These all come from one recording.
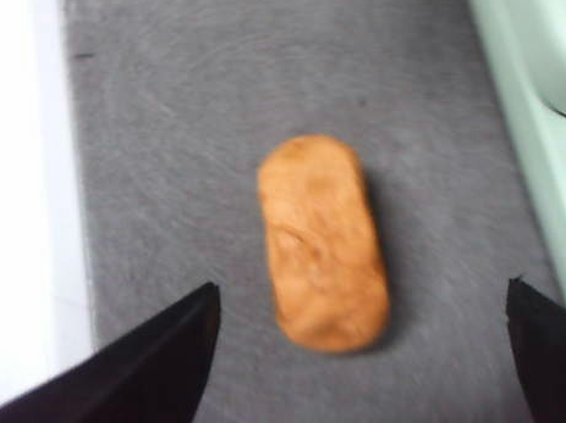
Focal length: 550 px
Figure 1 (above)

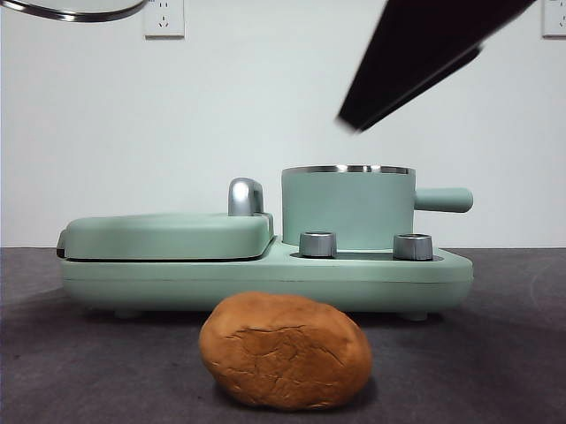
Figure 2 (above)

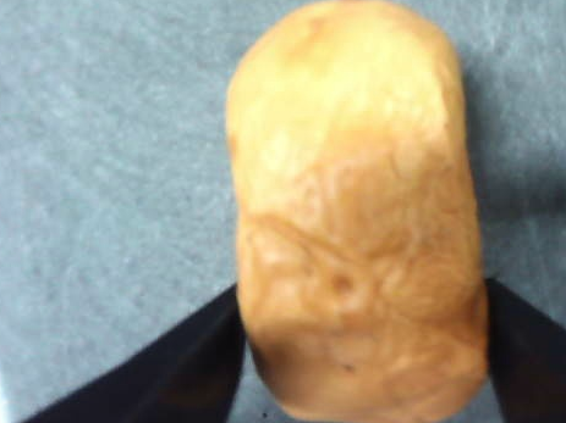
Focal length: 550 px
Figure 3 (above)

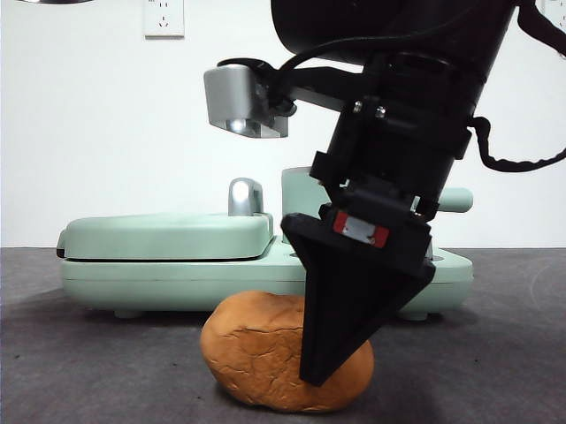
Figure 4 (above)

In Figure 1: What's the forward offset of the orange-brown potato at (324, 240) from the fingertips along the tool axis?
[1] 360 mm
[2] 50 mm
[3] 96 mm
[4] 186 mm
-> [3]
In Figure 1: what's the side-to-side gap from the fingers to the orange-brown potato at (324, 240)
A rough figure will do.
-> 17 mm to the left
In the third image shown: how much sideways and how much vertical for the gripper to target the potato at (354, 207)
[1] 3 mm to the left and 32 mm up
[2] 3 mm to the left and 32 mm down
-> [1]
